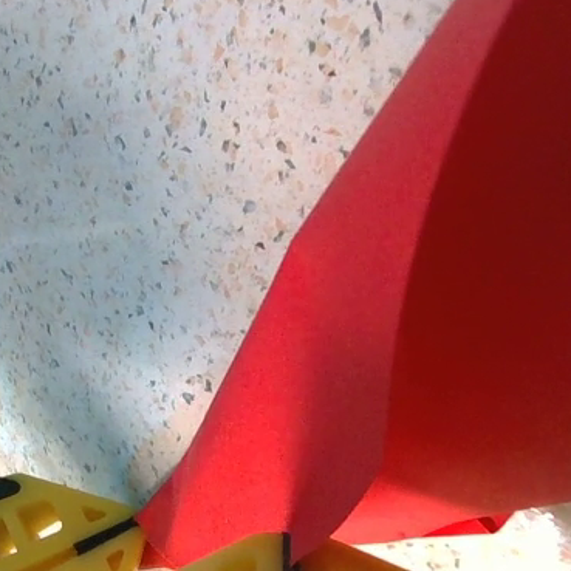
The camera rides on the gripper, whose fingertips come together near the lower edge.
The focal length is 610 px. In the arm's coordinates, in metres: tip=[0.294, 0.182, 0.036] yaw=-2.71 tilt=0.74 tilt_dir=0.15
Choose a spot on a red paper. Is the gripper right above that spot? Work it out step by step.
Red paper: at (519, 313)
Where the gripper would land: (401, 490)
Error right in the image ≈ 0.030 m
Error up in the image ≈ 0.043 m
Image right, in the arm's axes = (cos(yaw), sin(yaw)) = (cos(-2.71), sin(-2.71)) = (-0.908, -0.418)
Image up, in the arm's axes = (-sin(yaw), cos(yaw)) = (0.418, -0.908)
Move = error right * image right + error up * image up = 0.030 * (-0.908, -0.418) + 0.043 * (0.418, -0.908) = (-0.009, -0.052) m
Target = tip + move = (0.294, 0.182) + (-0.009, -0.052) = (0.285, 0.130) m
Distance to move = sqrt((-0.009)^2 + (-0.052)^2) = 0.053 m
Lined up (within 0.02 m)? 0.053 >= 0.02, so no
